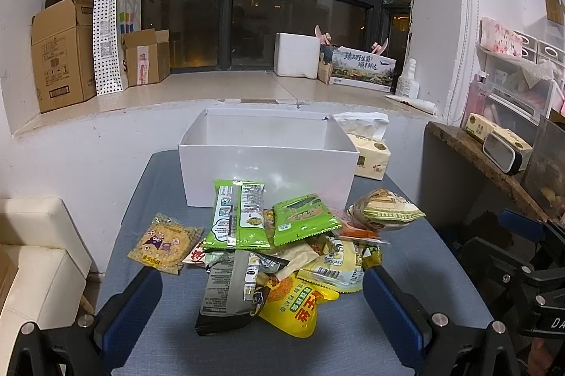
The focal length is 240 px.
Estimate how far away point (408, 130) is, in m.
0.666
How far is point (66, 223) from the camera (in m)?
0.626
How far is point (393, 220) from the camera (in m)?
0.253
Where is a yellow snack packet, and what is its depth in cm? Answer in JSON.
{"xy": [289, 309], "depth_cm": 25.6}
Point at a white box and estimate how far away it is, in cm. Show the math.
Position in the image: (298, 152)
Edges: (179, 157), (357, 158)
Size in pixels = √((357 - 179)² + (158 - 157)²) = 178 px
True size ≈ 28.0 cm
Distance from the camera = focal length × true size / size in pixels = 240 × 28.0 / 178 = 37.8 cm
